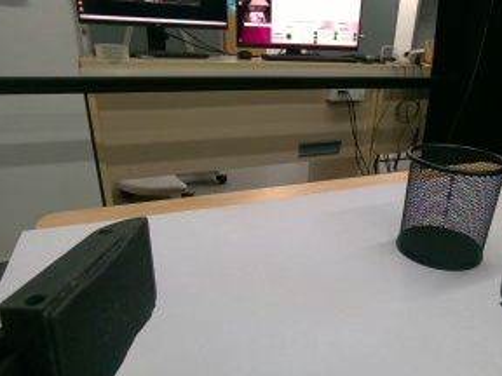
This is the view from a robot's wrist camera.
I'm curious how wide the cup seen at (455, 171) is.
[A] 8 centimetres
[B] 4 centimetres
[C] 3 centimetres
-> [A]
Estimate depth: the cup seen at (455, 171).
[A] 31 centimetres
[B] 64 centimetres
[C] 133 centimetres
-> [A]
What is the length of the cup seen at (455, 171) at its widest or tallest, whichever is longer?
[A] 12 centimetres
[B] 8 centimetres
[C] 5 centimetres
-> [A]
